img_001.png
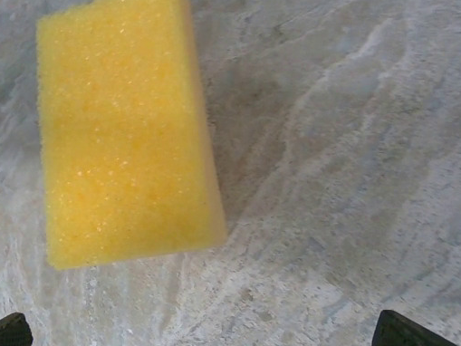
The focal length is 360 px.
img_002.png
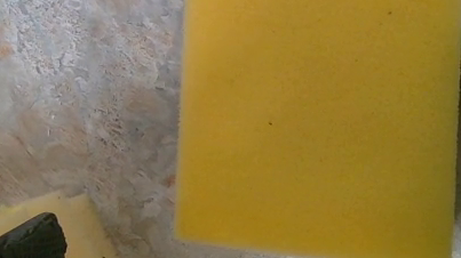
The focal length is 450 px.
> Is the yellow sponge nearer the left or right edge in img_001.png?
left
